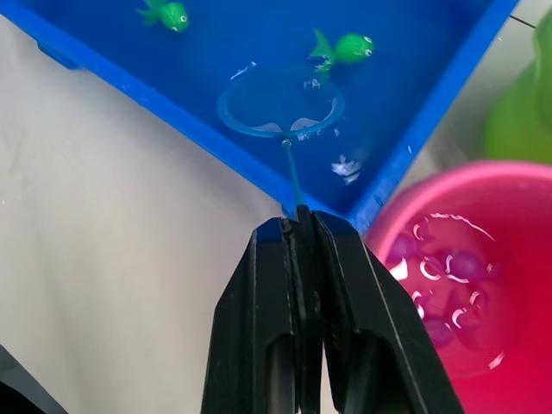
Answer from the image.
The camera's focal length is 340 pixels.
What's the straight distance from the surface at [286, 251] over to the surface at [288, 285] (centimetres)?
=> 1.0 cm.
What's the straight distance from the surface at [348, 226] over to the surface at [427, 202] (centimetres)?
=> 8.5 cm.
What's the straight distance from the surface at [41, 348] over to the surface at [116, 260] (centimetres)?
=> 7.5 cm.
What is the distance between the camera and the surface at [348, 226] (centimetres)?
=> 7.7 cm.
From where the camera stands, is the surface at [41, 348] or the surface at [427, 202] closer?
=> The surface at [427, 202].
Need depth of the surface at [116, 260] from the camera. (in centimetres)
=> 23.2 cm.
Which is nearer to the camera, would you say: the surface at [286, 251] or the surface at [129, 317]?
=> The surface at [286, 251].
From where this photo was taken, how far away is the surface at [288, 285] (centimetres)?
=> 6.1 cm.
